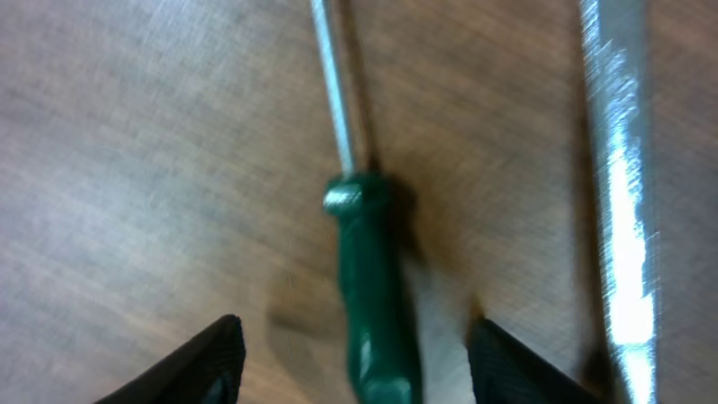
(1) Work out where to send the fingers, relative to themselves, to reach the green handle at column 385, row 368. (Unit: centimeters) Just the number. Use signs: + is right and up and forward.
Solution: [0.7, -0.3, -0.8]
